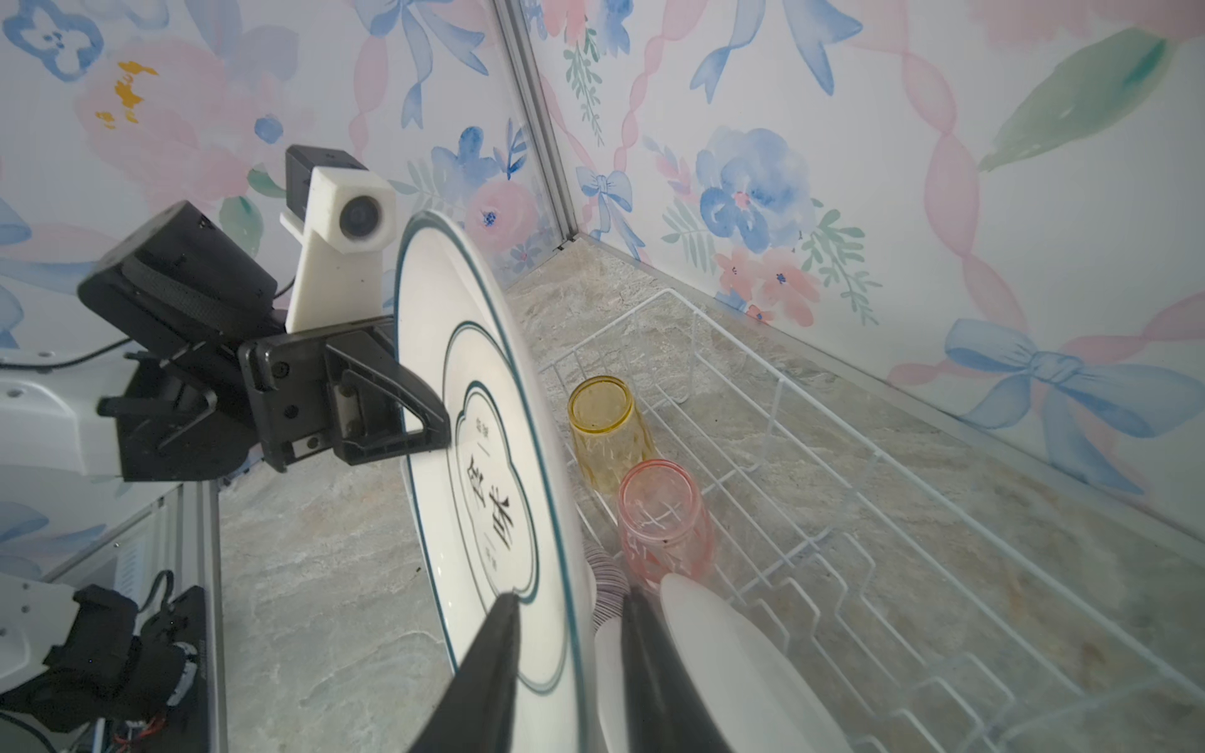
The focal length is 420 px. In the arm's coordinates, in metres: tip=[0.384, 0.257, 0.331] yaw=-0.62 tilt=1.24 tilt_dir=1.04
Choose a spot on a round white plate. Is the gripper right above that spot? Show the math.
Round white plate: pixel (496, 519)
Going straight down, the gripper lands at: (665, 747)
Offset right in the picture ≈ -0.039 m
Offset up in the picture ≈ 0.047 m
Picture right, in the arm's axes = (cos(yaw), sin(yaw)) = (cos(-0.62), sin(-0.62)) = (0.814, -0.581)
Picture up, in the arm's axes = (-sin(yaw), cos(yaw)) = (0.581, 0.814)
Move = offset right × picture right + offset up × picture up = -0.039 × (0.814, -0.581) + 0.047 × (0.581, 0.814) = (-0.004, 0.061) m
Goal = tip + move = (0.384, 0.257) + (-0.004, 0.061) = (0.380, 0.318) m
Distance to move = √((-0.004)² + 0.061²) = 0.061 m
Lined up (within 0.02 m)? 0.061 ≥ 0.02, so no
